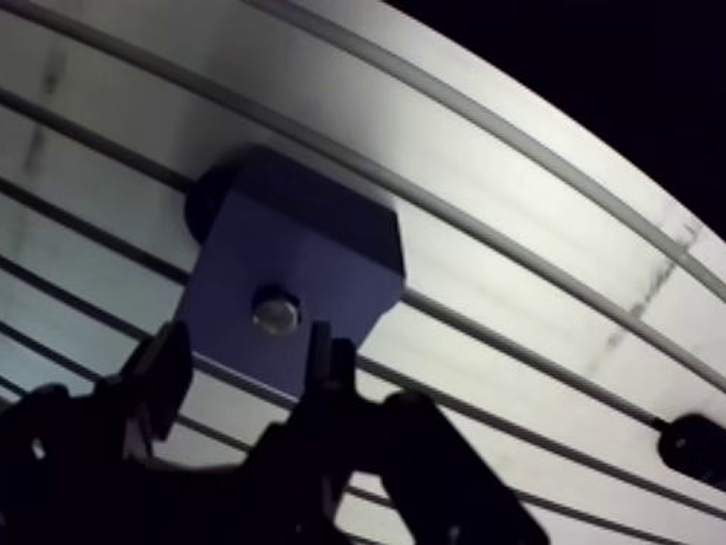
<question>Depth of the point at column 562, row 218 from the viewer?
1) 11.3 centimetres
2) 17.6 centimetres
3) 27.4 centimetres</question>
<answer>3</answer>
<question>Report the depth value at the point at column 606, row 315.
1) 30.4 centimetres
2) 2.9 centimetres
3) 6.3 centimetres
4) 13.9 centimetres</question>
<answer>1</answer>
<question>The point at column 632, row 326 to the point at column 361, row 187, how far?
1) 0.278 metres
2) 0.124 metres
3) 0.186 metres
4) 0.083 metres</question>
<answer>3</answer>
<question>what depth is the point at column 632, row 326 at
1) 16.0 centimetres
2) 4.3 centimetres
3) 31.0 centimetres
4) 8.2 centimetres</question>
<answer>3</answer>
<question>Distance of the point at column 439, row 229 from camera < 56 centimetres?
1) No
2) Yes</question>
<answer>2</answer>
